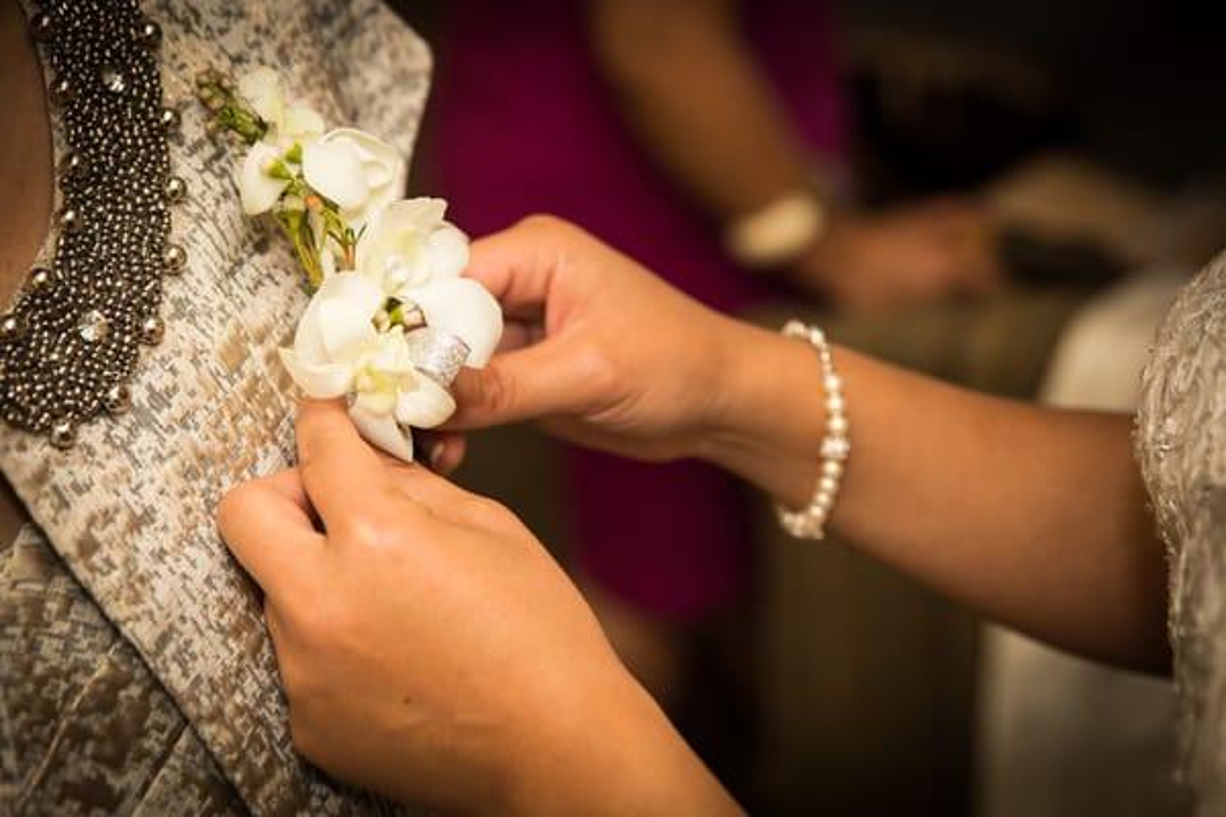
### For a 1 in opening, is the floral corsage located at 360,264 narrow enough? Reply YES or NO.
NO.

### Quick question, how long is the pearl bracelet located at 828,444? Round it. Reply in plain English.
Maybe 3 in.

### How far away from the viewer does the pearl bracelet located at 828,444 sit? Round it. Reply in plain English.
Estimated at 26 in.

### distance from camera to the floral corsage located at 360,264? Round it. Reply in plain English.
About 20 in.

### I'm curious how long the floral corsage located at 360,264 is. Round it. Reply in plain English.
4 in end to end.

